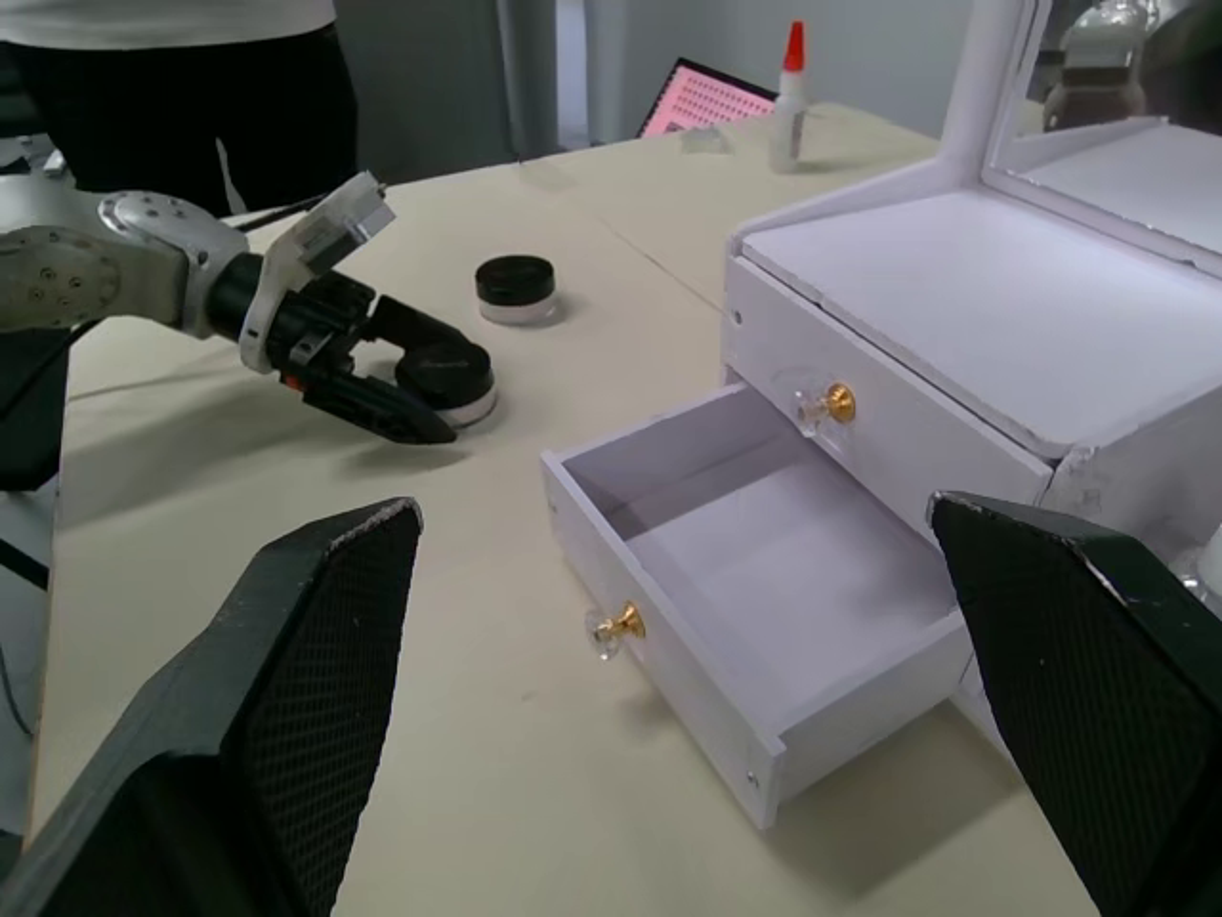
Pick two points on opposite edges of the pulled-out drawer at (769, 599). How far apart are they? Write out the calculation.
Real size: about 14.7 cm
Edges: (625, 433), (887, 735)
Apparent size = sqrt((887 - 625)^2 + (735 - 433)^2) = 400 px
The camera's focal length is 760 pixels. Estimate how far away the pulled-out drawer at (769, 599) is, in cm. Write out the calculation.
Depth = focal length * real size / apparent size = 760 * 14.7 / 400 = 27.9 cm
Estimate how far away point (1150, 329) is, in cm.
23.6
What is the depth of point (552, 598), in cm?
31.9
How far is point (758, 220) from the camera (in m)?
0.306
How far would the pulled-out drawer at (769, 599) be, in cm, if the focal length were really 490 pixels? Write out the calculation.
Depth = focal length * real size / apparent size = 490 * 14.7 / 400 = 18.0 cm
